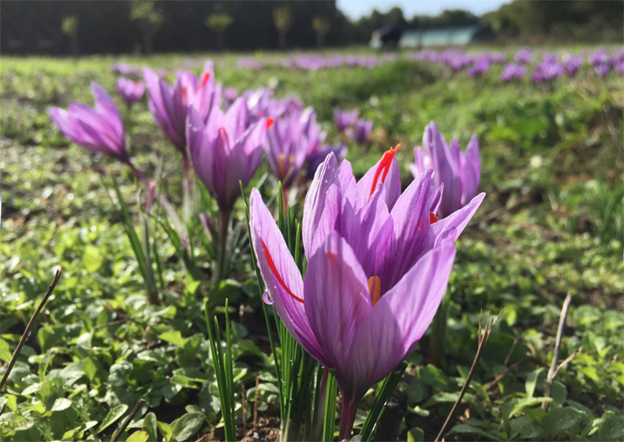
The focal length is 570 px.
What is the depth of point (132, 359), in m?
0.21
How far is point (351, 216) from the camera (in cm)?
13.1
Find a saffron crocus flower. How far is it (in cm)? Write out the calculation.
Pixel: (361, 271)
Opposite edges: (341, 438), (386, 152)
Apparent span = sqrt((386 - 341)^2 + (438 - 152)^2) = 290 px
True span: about 6.6 cm
Depth = focal length * true span / apparent span = 570 * 6.6 / 290 = 13.0 cm
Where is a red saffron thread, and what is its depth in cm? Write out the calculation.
Pixel: (277, 274)
Opposite edges: (260, 238), (302, 303)
Apparent span = sqrt((302 - 260)^2 + (303 - 238)^2) = 77 px
True span: about 1.8 cm
Depth = focal length * true span / apparent span = 570 * 1.8 / 77 = 13.3 cm
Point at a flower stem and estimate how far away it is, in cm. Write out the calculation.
Pixel: (222, 244)
Opposite edges: (219, 280), (225, 209)
Apparent span = sqrt((225 - 219)^2 + (280 - 209)^2) = 71 px
True span: about 3.0 cm
Depth = focal length * true span / apparent span = 570 * 3.0 / 71 = 24.1 cm
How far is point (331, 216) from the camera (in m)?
0.13
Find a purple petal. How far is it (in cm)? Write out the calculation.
Pixel: (285, 273)
Opposite edges: (251, 190), (324, 364)
Apparent span = sqrt((324 - 251)^2 + (364 - 190)^2) = 189 px
True span: about 4.3 cm
Depth = focal length * true span / apparent span = 570 * 4.3 / 189 = 13.0 cm
